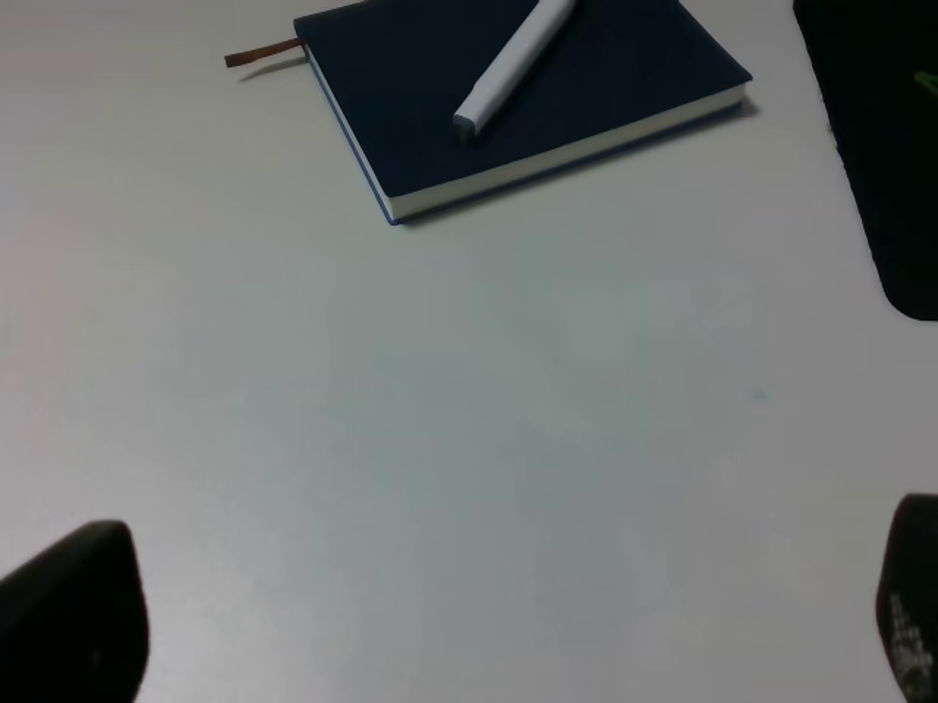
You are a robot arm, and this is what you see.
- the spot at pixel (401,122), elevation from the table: 2 cm
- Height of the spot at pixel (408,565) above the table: 0 cm
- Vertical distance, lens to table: 36 cm
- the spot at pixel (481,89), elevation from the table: 3 cm
